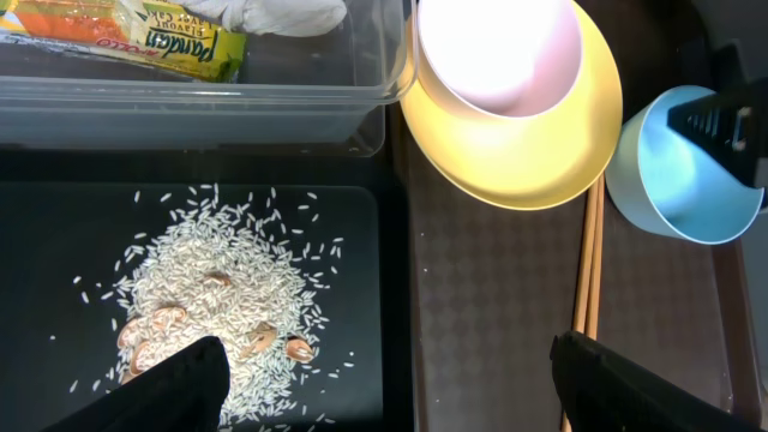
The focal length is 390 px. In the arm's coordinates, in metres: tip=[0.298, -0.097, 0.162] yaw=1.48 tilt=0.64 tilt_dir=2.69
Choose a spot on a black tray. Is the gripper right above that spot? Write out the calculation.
Black tray: at (73, 217)
Where the gripper would land: (320, 300)
Offset right in the picture: about -0.145 m
Offset up in the picture: about 0.048 m
Picture right, in the arm's axes = (cos(yaw), sin(yaw)) = (cos(1.48), sin(1.48)) = (0.091, 0.996)
Picture up, in the arm's axes = (-sin(yaw), cos(yaw)) = (-0.996, 0.091)
Move = offset right * picture right + offset up * picture up = -0.145 * (0.091, 0.996) + 0.048 * (-0.996, 0.091) = (-0.061, -0.140) m
New position = tip + move = (0.298, -0.097) + (-0.061, -0.140) = (0.237, -0.237) m
Length of the move = sqrt((-0.061)^2 + (-0.140)^2) = 0.153 m
Lined up (within 0.02 m)? 0.153 >= 0.02, so no
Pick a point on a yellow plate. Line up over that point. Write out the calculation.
Yellow plate: at (523, 162)
Where the gripper would land: (320, 300)
Offset right in the picture: about 0.149 m
Offset up in the picture: about 0.102 m
Picture right, in the arm's axes = (cos(yaw), sin(yaw)) = (cos(1.48), sin(1.48)) = (0.091, 0.996)
Picture up, in the arm's axes = (-sin(yaw), cos(yaw)) = (-0.996, 0.091)
Move = offset right * picture right + offset up * picture up = 0.149 * (0.091, 0.996) + 0.102 * (-0.996, 0.091) = (-0.088, 0.158) m
New position = tip + move = (0.298, -0.097) + (-0.088, 0.158) = (0.210, 0.061) m
Length of the move = sqrt((-0.088)^2 + 0.158^2) = 0.181 m
Lined up before moving (within 0.02 m)? 0.181 >= 0.02, so no
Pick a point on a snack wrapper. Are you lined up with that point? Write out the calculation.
Snack wrapper: at (145, 31)
Where the gripper would land: (320, 300)
Offset right in the picture: about -0.111 m
Offset up in the picture: about 0.162 m
Picture right, in the arm's axes = (cos(yaw), sin(yaw)) = (cos(1.48), sin(1.48)) = (0.091, 0.996)
Picture up, in the arm's axes = (-sin(yaw), cos(yaw)) = (-0.996, 0.091)
Move = offset right * picture right + offset up * picture up = -0.111 * (0.091, 0.996) + 0.162 * (-0.996, 0.091) = (-0.171, -0.096) m
New position = tip + move = (0.298, -0.097) + (-0.171, -0.096) = (0.127, -0.193) m
Length of the move = sqrt((-0.171)^2 + (-0.096)^2) = 0.196 m
Lined up (within 0.02 m)? 0.196 >= 0.02, so no
